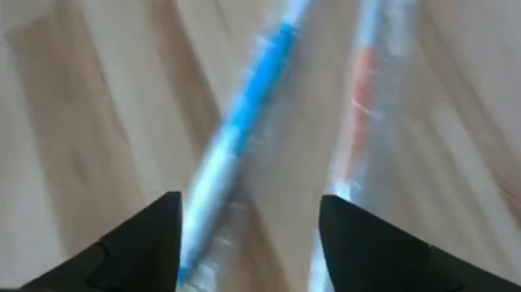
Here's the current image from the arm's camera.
Measured at the fingertips, my distance to the blue brush at (209, 190) is 53 millimeters.
